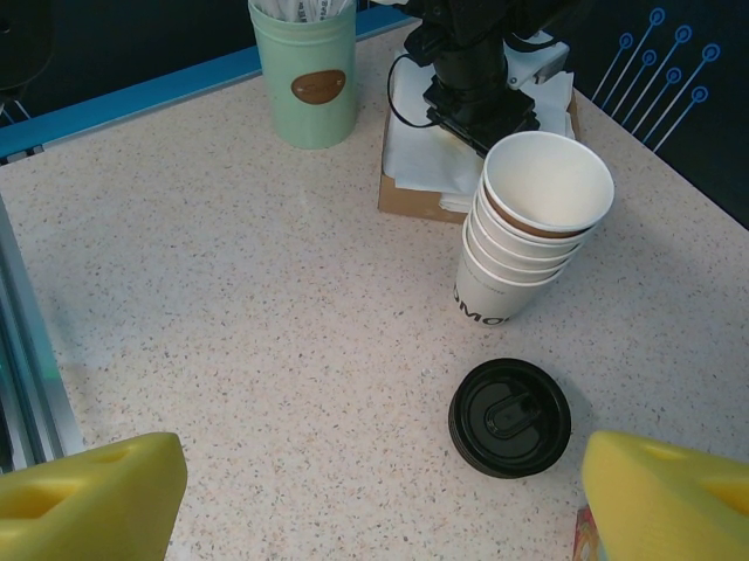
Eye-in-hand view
the napkin box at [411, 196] along-axis distance ahead of gripper: 39.9 cm
the loose black lid side-to-side offset from the gripper axis: right 10.5 cm
the loose black lid distance along gripper axis: 21.5 cm
